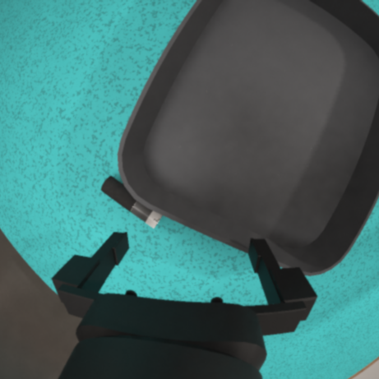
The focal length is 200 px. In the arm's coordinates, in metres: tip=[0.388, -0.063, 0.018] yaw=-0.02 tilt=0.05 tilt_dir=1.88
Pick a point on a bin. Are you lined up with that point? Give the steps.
Bin: pixel (271, 125)
Spot straight below the gripper: (193, 219)
Offset right in the picture ~ 0.070 m
Offset up in the picture ~ 0.094 m
Picture right, in the arm's axes = (cos(yaw), sin(yaw)) = (cos(-0.02), sin(-0.02)) = (1.000, -0.020)
Picture up, in the arm's axes = (-sin(yaw), cos(yaw)) = (0.020, 1.000)
Move = offset right * picture right + offset up * picture up = 0.070 * (1.000, -0.020) + 0.094 * (0.020, 1.000) = (0.072, 0.093) m
Target = tip + move = (0.388, -0.063) + (0.072, 0.093) = (0.460, 0.030) m
Length of the move = sqrt(0.072**2 + 0.093**2) = 0.118 m
Lined up (within 0.02 m)? 0.118 >= 0.02, so no
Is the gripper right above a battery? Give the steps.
Battery: pixel (129, 202)
Spot straight below the gripper: (193, 219)
Offset right in the picture ~ -0.058 m
Offset up in the picture ~ 0.019 m
Picture right, in the arm's axes = (cos(yaw), sin(yaw)) = (cos(-0.02), sin(-0.02)) = (1.000, -0.020)
Picture up, in the arm's axes = (-sin(yaw), cos(yaw)) = (0.020, 1.000)
Move = offset right * picture right + offset up * picture up = -0.058 * (1.000, -0.020) + 0.019 * (0.020, 1.000) = (-0.058, 0.020) m
Target = tip + move = (0.388, -0.063) + (-0.058, 0.020) = (0.330, -0.043) m
Length of the move = sqrt((-0.058)**2 + 0.020**2) = 0.061 m
Lined up (within 0.02 m)? 0.061 >= 0.02, so no
